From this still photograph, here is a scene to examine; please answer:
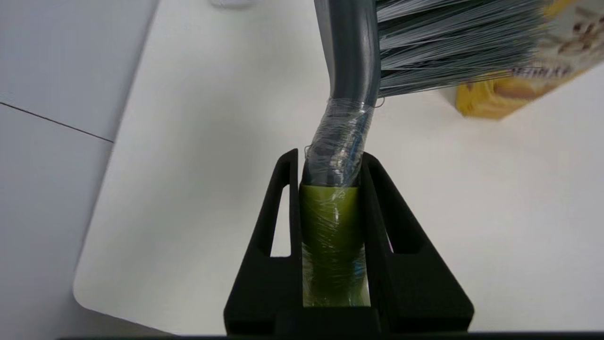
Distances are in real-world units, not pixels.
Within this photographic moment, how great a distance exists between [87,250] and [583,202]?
22.29 inches

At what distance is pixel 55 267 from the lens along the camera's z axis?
14.23 inches

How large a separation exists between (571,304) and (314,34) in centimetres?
41.4

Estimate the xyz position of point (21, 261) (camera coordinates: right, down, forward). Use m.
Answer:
(-0.346, 0.106, 0.366)

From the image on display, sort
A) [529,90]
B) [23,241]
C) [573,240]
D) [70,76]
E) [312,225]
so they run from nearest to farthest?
[312,225], [529,90], [573,240], [23,241], [70,76]

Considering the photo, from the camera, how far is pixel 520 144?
342mm

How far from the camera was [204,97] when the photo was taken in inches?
15.13

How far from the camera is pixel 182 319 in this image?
339mm

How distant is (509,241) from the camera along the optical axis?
32.4cm

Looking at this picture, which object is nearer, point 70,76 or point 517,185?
point 517,185

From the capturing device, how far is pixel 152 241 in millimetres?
357

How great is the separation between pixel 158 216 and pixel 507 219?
1.301 ft

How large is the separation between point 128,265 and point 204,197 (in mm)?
118

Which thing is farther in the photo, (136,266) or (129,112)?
(129,112)

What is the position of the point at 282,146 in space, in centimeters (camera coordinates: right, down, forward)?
(-2.8, -3.3, 36.4)

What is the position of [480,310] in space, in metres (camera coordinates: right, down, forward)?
(0.182, 0.143, 0.315)

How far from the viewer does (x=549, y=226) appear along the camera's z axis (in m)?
0.32

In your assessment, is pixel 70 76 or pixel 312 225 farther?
pixel 70 76

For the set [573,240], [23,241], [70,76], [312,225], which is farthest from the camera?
[70,76]

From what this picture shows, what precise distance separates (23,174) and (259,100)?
31.9 centimetres

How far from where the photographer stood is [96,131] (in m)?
0.38

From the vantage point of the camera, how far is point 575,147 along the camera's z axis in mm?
336

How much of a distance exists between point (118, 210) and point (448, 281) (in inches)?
15.62
